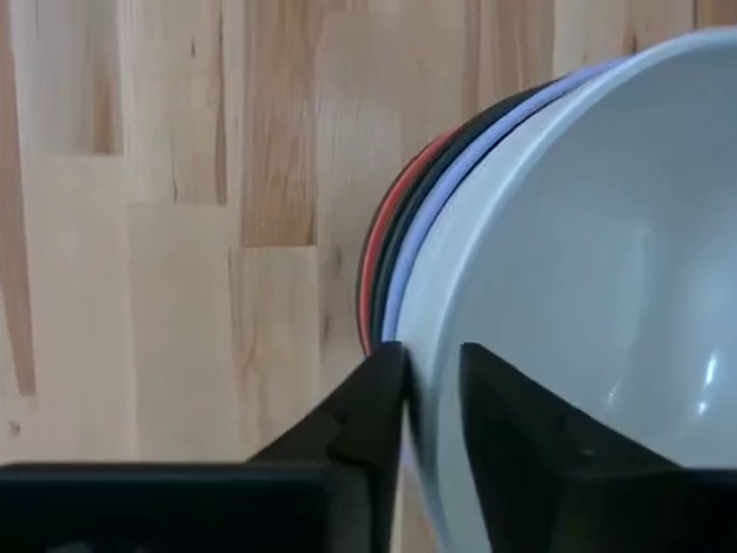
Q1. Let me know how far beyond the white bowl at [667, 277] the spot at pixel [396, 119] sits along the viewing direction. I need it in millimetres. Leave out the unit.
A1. 102

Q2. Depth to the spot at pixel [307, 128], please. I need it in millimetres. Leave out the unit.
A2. 256

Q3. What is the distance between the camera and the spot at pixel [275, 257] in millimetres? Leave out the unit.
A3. 258

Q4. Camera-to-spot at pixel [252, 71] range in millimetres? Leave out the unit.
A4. 249

